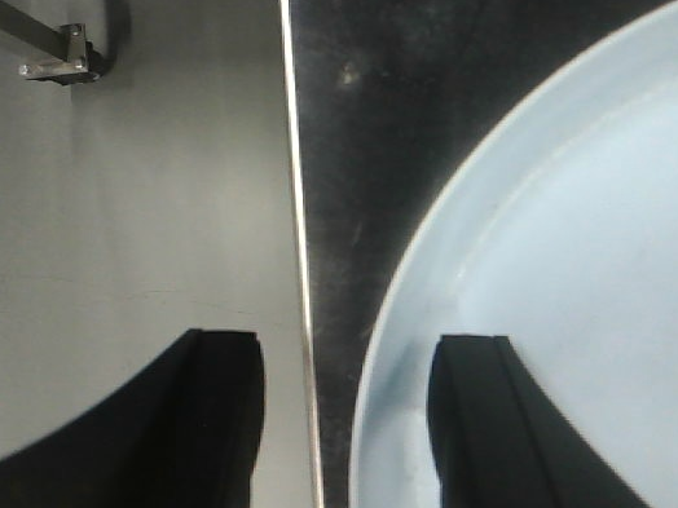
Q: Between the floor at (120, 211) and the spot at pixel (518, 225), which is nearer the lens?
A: The spot at pixel (518, 225).
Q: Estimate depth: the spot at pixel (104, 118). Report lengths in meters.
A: Roughly 0.989 m.
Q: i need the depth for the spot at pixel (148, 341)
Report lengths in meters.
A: Roughly 0.977 m.
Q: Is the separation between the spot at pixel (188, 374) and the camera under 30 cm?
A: Yes.
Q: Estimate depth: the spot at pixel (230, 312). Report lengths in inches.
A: Roughly 37.9 in.
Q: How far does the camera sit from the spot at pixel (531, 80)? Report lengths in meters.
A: Roughly 0.134 m.
